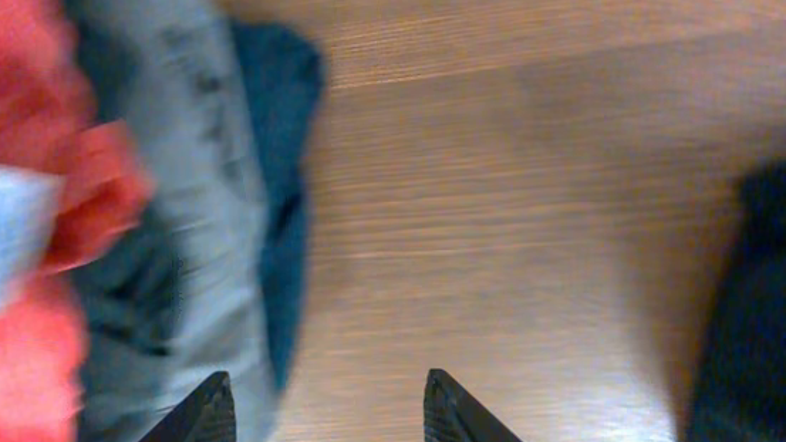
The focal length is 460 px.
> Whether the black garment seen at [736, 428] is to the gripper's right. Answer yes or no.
yes
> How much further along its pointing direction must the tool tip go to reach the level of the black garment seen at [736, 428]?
I'd say 11.7cm.
